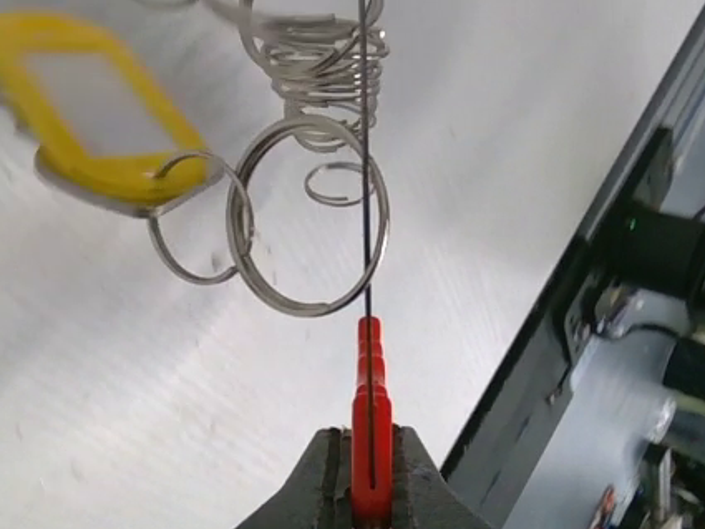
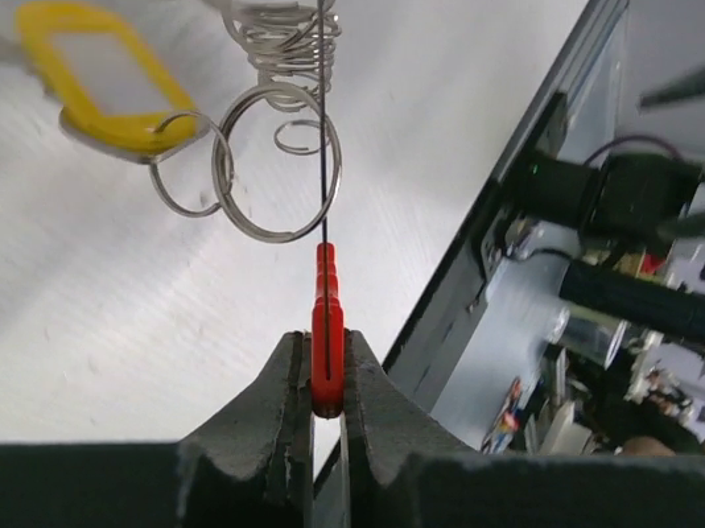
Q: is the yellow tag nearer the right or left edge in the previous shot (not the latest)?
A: Left
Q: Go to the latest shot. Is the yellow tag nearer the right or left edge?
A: Left
